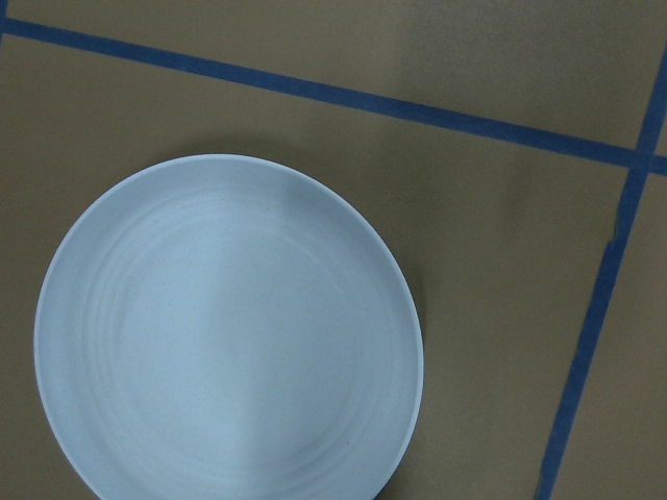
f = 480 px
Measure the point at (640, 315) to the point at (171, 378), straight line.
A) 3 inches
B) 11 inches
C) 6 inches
B
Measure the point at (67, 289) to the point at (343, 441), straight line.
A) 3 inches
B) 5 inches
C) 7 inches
C
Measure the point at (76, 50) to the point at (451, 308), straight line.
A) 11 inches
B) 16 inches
A
